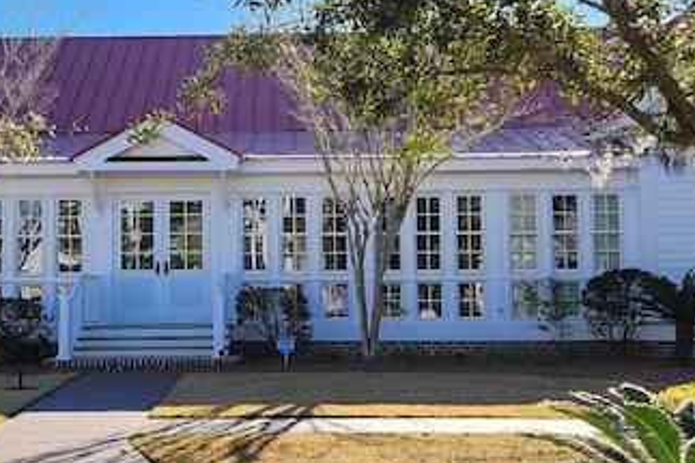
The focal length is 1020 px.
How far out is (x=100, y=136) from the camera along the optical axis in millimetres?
20103

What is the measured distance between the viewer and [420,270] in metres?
18.1

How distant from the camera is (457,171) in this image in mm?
17885

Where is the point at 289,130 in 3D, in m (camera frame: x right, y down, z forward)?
(-1.17, -2.03, 20.39)

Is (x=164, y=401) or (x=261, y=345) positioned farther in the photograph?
(x=261, y=345)

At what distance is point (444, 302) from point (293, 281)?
2645 millimetres

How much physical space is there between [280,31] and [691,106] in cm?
270

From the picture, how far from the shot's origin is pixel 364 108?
19.8ft

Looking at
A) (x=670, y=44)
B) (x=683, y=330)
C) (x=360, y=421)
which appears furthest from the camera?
(x=683, y=330)

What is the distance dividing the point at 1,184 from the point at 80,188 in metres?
1.41

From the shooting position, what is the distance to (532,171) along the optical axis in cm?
1792

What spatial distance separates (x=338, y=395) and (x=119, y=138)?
21.5 ft

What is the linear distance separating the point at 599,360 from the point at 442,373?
3171mm

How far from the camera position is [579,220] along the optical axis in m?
18.1

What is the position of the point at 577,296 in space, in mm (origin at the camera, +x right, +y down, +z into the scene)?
(3906, 1082, 17904)

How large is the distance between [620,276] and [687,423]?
38.6 feet

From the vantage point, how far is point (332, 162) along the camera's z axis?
17.5 metres

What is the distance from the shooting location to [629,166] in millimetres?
17951

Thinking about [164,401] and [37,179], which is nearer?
[164,401]

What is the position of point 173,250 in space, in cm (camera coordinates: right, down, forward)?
(-305, 34, 1783)

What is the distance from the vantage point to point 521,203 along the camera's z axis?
18.2 metres

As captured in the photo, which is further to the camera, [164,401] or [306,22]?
[164,401]

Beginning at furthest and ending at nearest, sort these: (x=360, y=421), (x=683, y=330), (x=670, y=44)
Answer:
1. (x=683, y=330)
2. (x=360, y=421)
3. (x=670, y=44)
